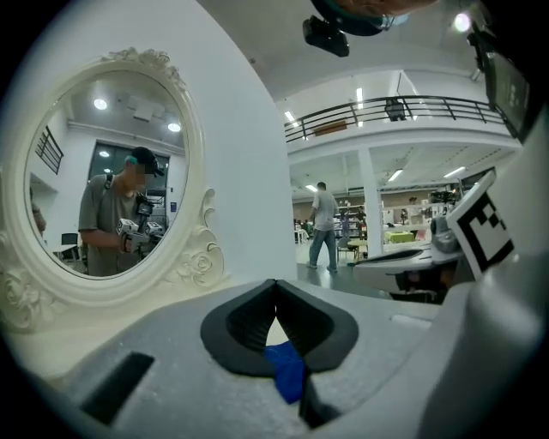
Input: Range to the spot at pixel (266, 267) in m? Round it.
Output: Measured from the camera, the spot at pixel (266, 267) is 0.68 m away.
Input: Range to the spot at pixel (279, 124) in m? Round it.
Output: Measured from the camera, the spot at pixel (279, 124) is 1.04 m away.
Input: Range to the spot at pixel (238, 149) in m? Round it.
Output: Measured from the camera, the spot at pixel (238, 149) is 0.56 m away.
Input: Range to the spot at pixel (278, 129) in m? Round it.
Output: Measured from the camera, the spot at pixel (278, 129) is 1.00 m away.
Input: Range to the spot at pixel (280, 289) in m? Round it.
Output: Measured from the camera, the spot at pixel (280, 289) is 0.09 m away.
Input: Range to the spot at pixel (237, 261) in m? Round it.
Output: Measured from the camera, the spot at pixel (237, 261) is 0.51 m away.
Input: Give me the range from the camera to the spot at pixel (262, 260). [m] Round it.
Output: The distance between the lens and the spot at pixel (262, 260) is 0.66 m.
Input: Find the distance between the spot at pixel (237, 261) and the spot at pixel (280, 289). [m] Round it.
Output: A string stretched from the spot at pixel (237, 261) to the spot at pixel (280, 289) would measure 0.46 m.
